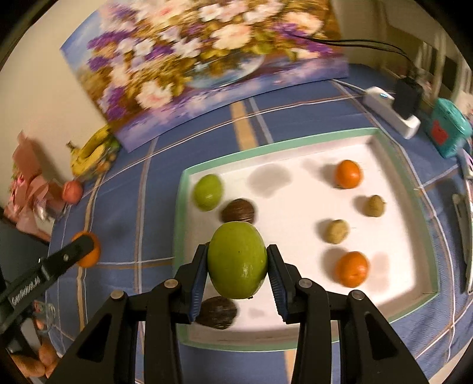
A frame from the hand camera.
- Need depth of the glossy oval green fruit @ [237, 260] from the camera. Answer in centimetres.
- 9.6 centimetres.
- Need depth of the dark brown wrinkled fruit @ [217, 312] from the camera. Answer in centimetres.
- 15.2 centimetres.
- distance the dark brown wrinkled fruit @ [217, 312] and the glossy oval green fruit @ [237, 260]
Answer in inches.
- 3.7 inches.
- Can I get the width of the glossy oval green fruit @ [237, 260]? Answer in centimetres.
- 3.6 centimetres.
